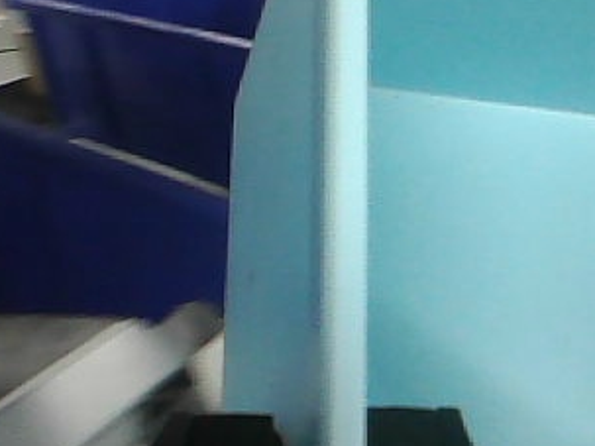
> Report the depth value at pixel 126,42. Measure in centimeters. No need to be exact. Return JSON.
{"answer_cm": 89}
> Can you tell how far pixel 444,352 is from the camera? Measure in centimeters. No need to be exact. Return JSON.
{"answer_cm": 20}
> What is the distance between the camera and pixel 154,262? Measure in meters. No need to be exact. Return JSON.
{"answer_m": 0.61}
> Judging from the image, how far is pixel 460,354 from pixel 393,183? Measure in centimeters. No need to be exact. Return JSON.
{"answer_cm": 4}
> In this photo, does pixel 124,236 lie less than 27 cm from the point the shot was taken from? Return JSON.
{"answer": false}
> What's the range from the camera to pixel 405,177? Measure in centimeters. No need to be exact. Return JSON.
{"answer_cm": 21}
